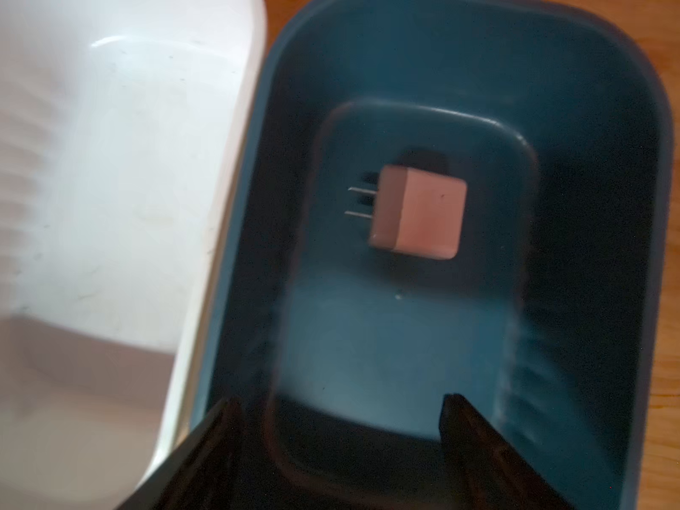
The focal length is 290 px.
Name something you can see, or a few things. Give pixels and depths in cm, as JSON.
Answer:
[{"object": "dark blue tray", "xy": [383, 353], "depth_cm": 17.2}]

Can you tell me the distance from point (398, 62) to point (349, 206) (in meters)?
0.077

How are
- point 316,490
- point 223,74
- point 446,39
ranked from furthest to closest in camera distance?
1. point 223,74
2. point 316,490
3. point 446,39

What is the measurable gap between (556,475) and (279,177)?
18.4cm

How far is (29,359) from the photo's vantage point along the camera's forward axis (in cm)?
18.0

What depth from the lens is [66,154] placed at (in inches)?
7.40

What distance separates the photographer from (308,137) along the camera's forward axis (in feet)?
0.559

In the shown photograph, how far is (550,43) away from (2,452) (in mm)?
311

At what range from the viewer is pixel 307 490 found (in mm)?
164

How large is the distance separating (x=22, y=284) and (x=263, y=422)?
6.83 inches

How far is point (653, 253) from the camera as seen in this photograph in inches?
4.20

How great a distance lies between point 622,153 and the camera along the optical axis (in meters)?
0.122

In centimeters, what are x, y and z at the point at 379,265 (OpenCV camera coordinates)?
(2.4, 0.6, 17.5)

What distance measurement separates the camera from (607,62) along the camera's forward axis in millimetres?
118

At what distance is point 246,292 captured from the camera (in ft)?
0.424

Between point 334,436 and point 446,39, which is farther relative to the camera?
point 334,436

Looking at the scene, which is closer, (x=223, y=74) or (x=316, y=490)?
(x=316, y=490)

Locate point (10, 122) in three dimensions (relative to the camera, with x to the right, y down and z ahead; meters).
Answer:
(-0.191, -0.072, 0.164)
